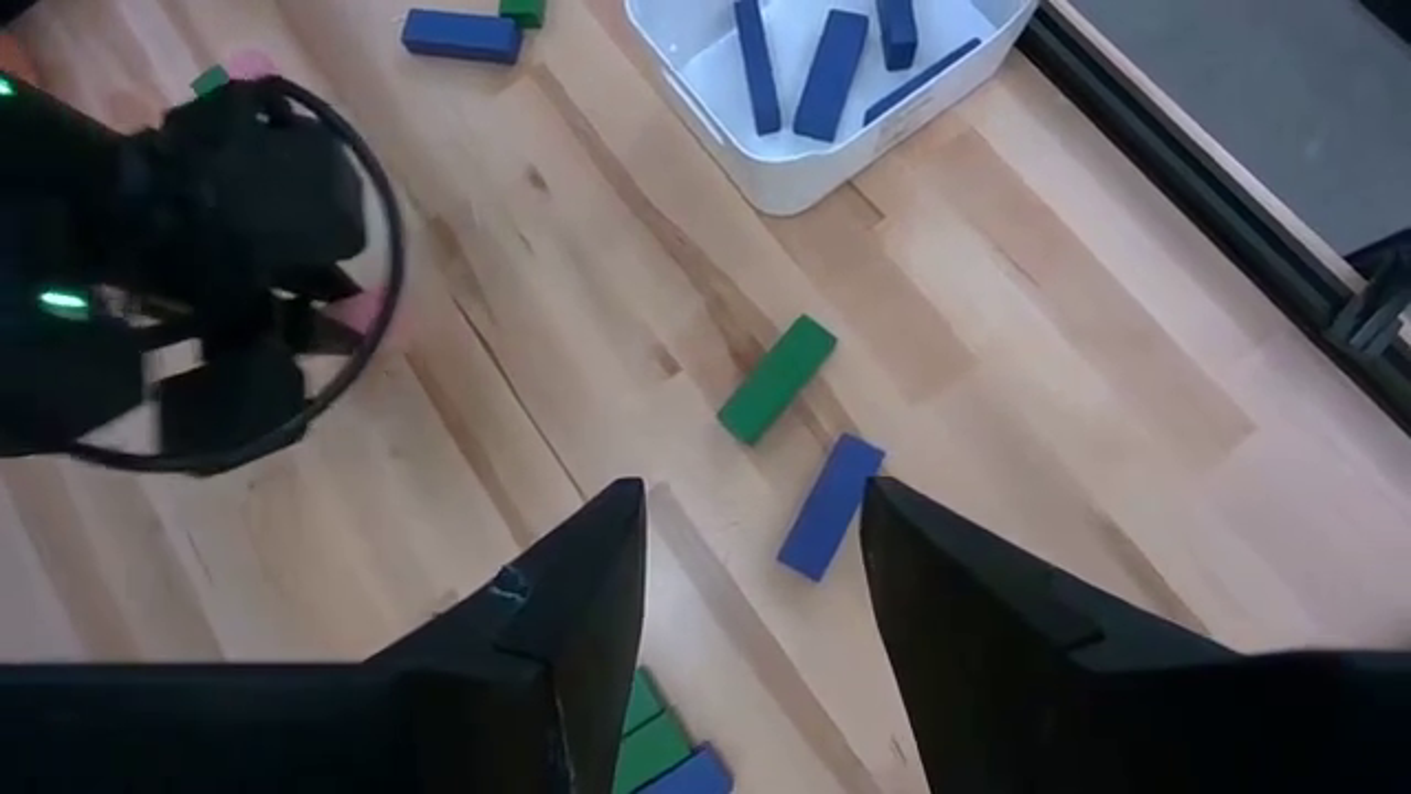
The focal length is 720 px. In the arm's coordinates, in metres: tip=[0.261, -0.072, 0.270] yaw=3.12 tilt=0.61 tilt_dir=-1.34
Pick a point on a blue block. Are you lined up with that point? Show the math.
Blue block: at (832, 506)
Spot straight below the gripper: (812, 545)
Error right in the image ≈ 0.012 m
Error up in the image ≈ 0.020 m
Image right, in the arm's axes = (cos(yaw), sin(yaw)) = (cos(3.12), sin(3.12)) = (-1.000, 0.022)
Image up, in the arm's axes = (-sin(yaw), cos(yaw)) = (-0.022, -1.000)
Move = error right · image right + error up · image up = 0.012 · (-1.000, 0.022) + 0.020 · (-0.022, -1.000) = (-0.012, -0.020) m
Target = tip + move = (0.261, -0.072) + (-0.012, -0.020) = (0.249, -0.092) m
Length of the move = √((-0.012)² + (-0.020)²) = 0.023 m
Lined up (within 0.02 m)? 0.023 ≥ 0.02, so no
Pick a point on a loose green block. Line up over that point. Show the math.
Loose green block: at (777, 380)
Spot straight below the gripper: (812, 545)
Error right in the image ≈ -0.015 m
Error up in the image ≈ 0.087 m
Image right, in the arm's axes = (cos(yaw), sin(yaw)) = (cos(3.12), sin(3.12)) = (-1.000, 0.022)
Image up, in the arm's axes = (-sin(yaw), cos(yaw)) = (-0.022, -1.000)
Move = error right · image right + error up · image up = -0.015 · (-1.000, 0.022) + 0.087 · (-0.022, -1.000) = (0.013, -0.087) m
Target = tip + move = (0.261, -0.072) + (0.013, -0.087) = (0.274, -0.159) m
Length of the move = √(0.013² + (-0.087)²) = 0.088 m
Lined up before moving (within 0.02 m)? 0.088 ≥ 0.02, so no
